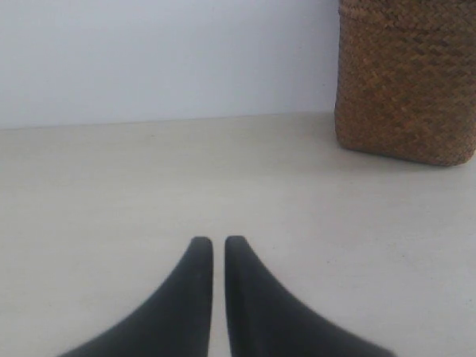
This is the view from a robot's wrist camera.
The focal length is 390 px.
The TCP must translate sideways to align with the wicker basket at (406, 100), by 22.0 cm to the right.
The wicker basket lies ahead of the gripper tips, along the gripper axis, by 36.9 cm.
